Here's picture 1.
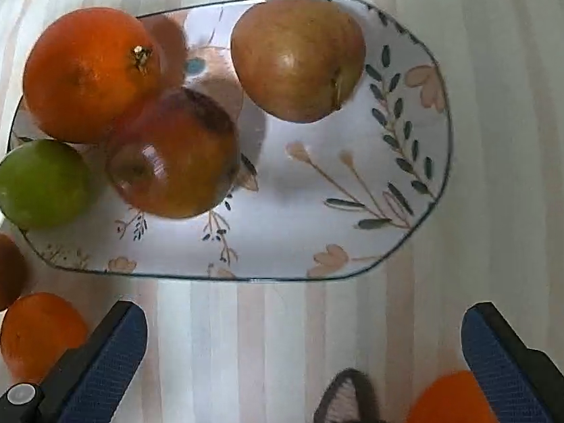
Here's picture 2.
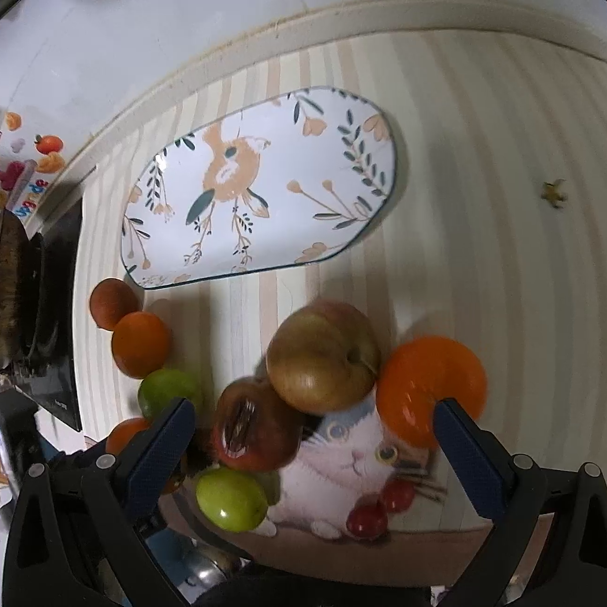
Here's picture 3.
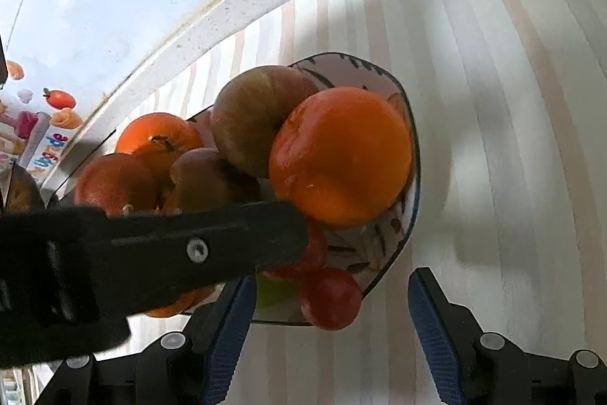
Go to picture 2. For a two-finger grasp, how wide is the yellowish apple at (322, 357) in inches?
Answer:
In reality, the yellowish apple at (322, 357) is 2.5 inches wide.
